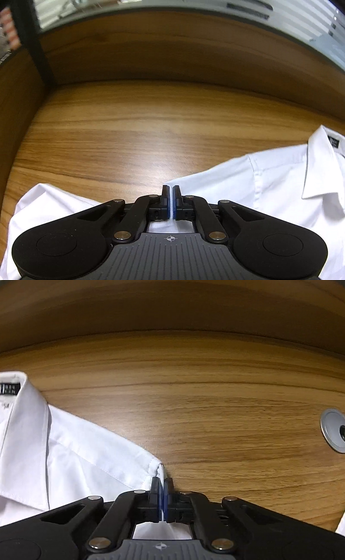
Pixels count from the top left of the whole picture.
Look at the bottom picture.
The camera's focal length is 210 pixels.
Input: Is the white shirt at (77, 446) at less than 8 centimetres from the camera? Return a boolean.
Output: false
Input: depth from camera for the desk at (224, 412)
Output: I'd say 22.8 centimetres.
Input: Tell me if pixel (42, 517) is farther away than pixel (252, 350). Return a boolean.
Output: false
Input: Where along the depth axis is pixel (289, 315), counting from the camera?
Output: The camera is 26.4 centimetres from pixel (289, 315).
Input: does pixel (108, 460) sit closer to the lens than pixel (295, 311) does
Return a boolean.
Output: true
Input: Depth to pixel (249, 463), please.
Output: That's 19.7 centimetres.
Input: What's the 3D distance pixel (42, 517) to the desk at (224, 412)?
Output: ~20.2 centimetres
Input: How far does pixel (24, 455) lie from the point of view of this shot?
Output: I'd say 17.9 centimetres.
